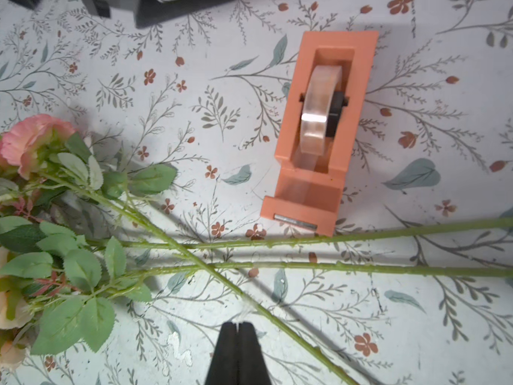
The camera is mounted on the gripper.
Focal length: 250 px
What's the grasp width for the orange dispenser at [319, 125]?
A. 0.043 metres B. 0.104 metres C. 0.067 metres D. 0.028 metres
A

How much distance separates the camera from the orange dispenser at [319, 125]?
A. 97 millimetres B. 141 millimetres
B

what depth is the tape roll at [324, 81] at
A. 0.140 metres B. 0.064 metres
A

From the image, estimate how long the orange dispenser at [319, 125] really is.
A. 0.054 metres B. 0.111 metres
B

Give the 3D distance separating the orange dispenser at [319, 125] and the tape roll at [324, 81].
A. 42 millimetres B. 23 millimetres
B

